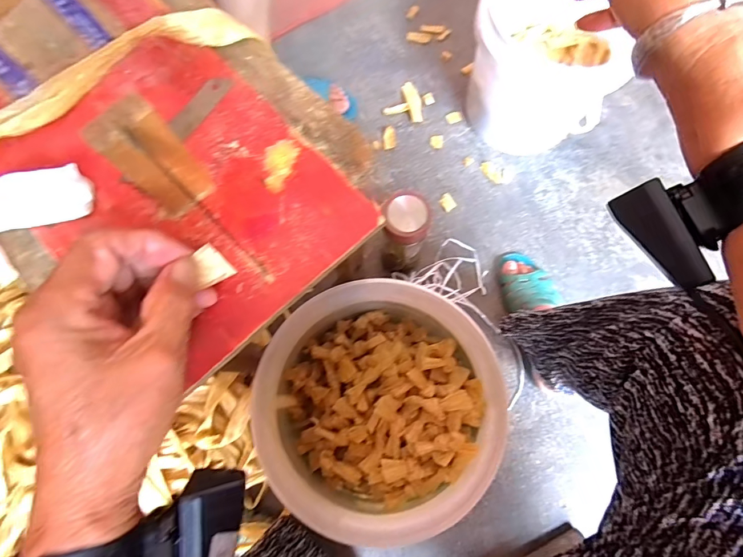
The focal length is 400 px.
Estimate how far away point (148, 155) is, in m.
0.213
